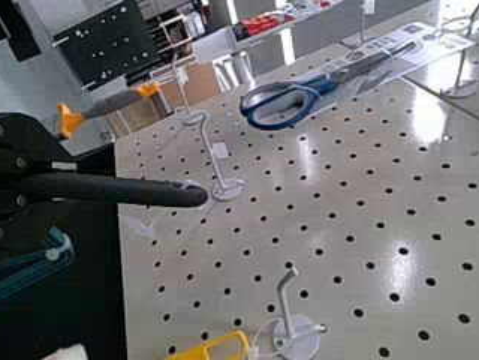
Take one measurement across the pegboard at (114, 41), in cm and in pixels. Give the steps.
True size ≈ 116.7 cm
Endpoints: (70, 65), (146, 26)
Size in pixels = sqrt((146 - 70)^2 + (65 - 26)^2) = 85 px
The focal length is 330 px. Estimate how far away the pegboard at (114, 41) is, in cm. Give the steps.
Distance from the camera = focal length * true size / size in pixels = 330 * 116.7 / 85 = 453.1 cm
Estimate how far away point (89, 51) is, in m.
4.299
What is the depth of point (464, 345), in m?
0.205
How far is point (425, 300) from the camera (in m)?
0.229
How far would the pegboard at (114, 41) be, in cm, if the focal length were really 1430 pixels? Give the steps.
Distance from the camera = focal length * true size / size in pixels = 1430 * 116.7 / 85 = 1963.3 cm
